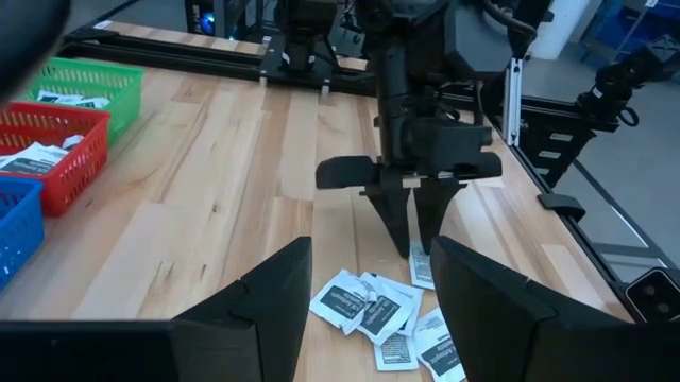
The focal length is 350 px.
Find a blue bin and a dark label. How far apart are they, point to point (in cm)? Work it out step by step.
Blue bin: pixel (22, 228), depth ≈ 25.9 cm
Dark label: pixel (338, 298), depth ≈ 29.8 cm
Difference across the image ≈ 24.8 cm
Depth difference = 29.8 - 25.9 = 3.9 cm
Distance = √(difference across the image² + depth difference²) = √(24.8² + 3.9²) = 25.1 cm
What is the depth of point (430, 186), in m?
0.35
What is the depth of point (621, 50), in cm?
366.7
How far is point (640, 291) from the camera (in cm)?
33.0
